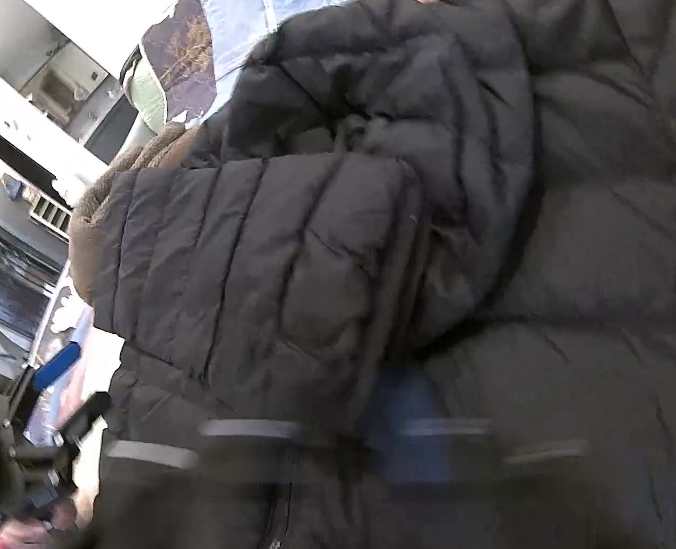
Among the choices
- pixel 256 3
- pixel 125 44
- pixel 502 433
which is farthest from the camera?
pixel 125 44

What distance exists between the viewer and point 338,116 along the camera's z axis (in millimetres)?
192

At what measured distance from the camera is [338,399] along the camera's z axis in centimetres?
13.9

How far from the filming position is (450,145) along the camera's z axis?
14.1cm

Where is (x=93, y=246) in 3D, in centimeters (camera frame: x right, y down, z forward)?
(-31.8, -3.8, 34.6)

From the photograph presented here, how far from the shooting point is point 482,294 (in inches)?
5.18

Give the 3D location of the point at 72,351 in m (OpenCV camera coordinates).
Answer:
(-0.566, 0.157, 0.524)

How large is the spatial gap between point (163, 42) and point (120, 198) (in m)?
1.143

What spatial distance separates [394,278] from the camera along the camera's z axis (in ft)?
0.458

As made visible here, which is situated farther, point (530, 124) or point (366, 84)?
point (366, 84)

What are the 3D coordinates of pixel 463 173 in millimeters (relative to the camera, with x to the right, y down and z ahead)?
(57, -46, 140)

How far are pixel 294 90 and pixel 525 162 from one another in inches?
5.45

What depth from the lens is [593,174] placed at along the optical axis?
107 millimetres

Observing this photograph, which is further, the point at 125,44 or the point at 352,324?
the point at 125,44

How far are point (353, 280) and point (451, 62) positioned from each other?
0.118 metres

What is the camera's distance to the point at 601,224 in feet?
0.342

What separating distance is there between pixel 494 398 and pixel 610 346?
50 millimetres

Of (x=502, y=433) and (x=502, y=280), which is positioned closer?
(x=502, y=433)

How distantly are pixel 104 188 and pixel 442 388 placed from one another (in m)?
0.530

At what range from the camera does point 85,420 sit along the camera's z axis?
15.3 centimetres

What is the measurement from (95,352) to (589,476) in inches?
25.50

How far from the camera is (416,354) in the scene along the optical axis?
149mm

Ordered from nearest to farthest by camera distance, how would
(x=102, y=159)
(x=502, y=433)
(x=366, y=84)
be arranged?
(x=502, y=433), (x=366, y=84), (x=102, y=159)
